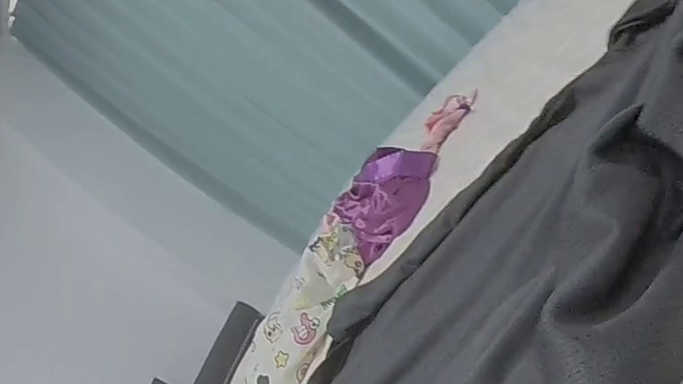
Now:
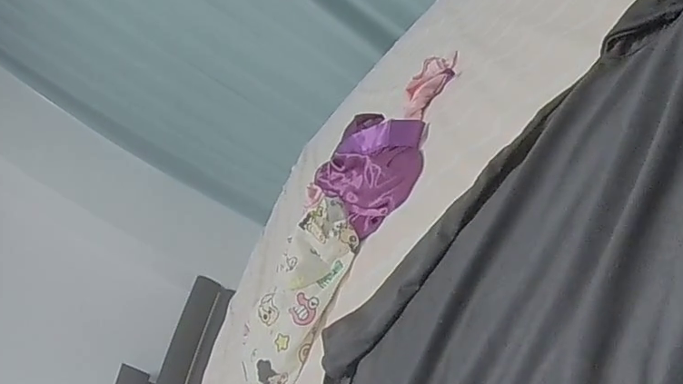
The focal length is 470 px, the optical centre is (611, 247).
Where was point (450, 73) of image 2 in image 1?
[467, 110]
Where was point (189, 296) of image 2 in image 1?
[226, 320]
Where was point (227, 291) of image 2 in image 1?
[261, 318]
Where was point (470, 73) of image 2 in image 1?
[483, 109]
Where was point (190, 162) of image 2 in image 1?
[239, 191]
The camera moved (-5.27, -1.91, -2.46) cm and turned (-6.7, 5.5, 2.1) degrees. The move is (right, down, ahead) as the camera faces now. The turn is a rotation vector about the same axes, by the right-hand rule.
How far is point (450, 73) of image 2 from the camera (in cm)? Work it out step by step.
Same point in image 1: (467, 110)
Lens distortion: too large to triangulate
Depth ≈ 65.8 cm
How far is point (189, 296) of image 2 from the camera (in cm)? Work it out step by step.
Same point in image 1: (226, 320)
Lens distortion: too large to triangulate
Depth ≈ 209.8 cm
